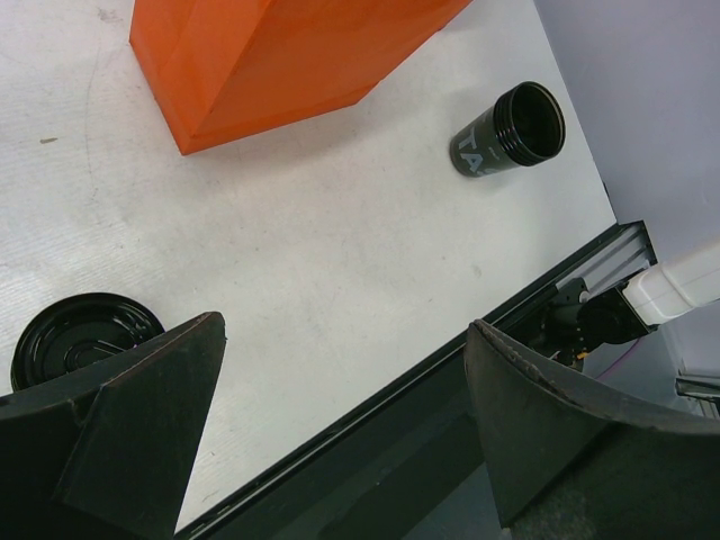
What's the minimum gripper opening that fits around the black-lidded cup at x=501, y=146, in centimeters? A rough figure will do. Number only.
7
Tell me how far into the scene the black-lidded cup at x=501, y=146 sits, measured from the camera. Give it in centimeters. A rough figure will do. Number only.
49
